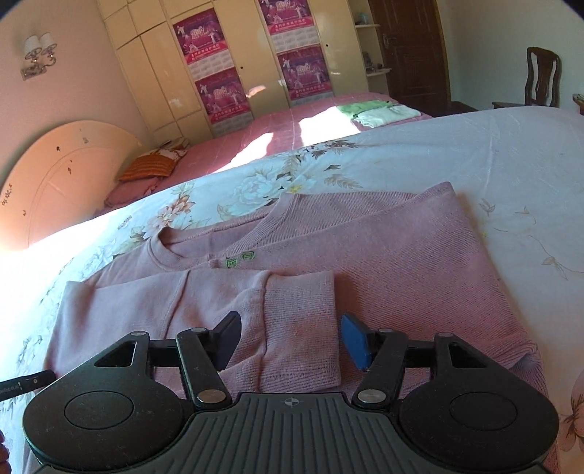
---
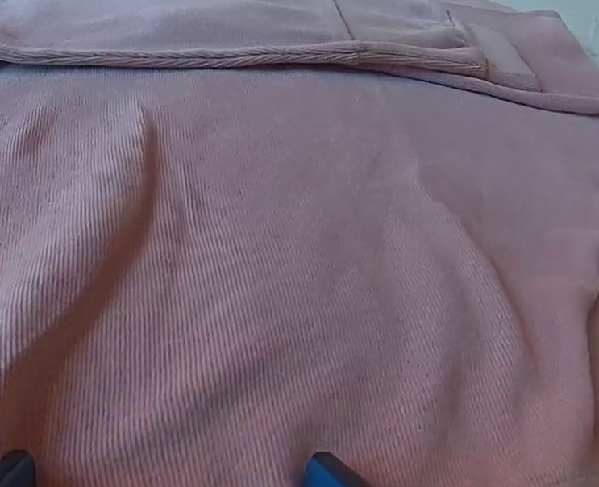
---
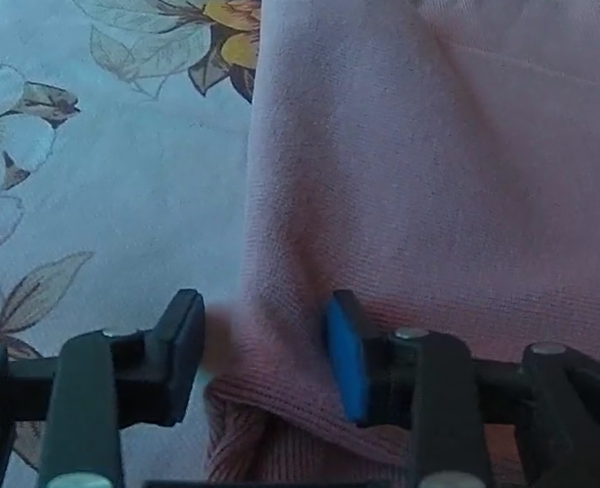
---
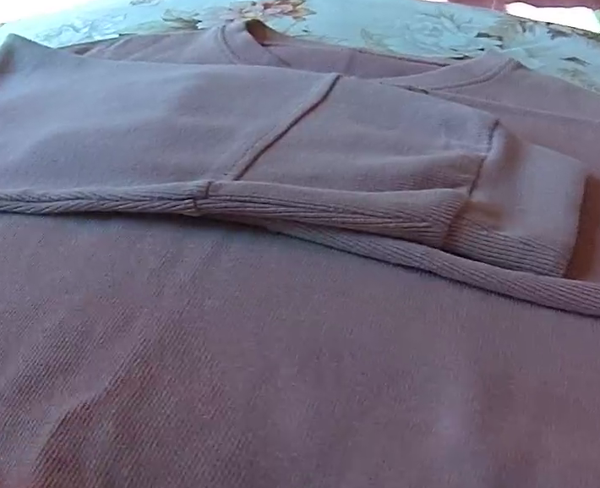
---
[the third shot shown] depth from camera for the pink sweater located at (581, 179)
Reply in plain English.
The depth is 200 mm.

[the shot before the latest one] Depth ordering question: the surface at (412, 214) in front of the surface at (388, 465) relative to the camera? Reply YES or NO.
NO

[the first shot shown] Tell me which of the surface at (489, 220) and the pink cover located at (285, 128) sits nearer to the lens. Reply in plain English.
The surface at (489, 220).

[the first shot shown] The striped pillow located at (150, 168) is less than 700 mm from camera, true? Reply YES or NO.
NO

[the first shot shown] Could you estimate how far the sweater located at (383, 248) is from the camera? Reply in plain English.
219 mm or so.

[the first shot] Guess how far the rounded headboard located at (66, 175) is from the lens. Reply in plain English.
It's 1114 mm away.

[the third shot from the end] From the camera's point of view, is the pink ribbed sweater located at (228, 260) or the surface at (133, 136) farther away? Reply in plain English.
The surface at (133, 136) is farther.

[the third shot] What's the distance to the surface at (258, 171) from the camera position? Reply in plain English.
Looks like 177 mm.

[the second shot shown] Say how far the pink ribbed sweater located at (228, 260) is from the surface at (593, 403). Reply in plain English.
Estimated: 140 mm.

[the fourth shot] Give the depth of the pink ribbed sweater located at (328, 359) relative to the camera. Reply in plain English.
197 mm.

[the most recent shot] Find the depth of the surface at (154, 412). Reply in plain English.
Roughly 178 mm from the viewpoint.

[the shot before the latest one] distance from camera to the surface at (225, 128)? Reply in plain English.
It's roughly 198 mm from the lens.

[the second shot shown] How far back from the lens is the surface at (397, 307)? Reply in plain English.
It's about 206 mm away.

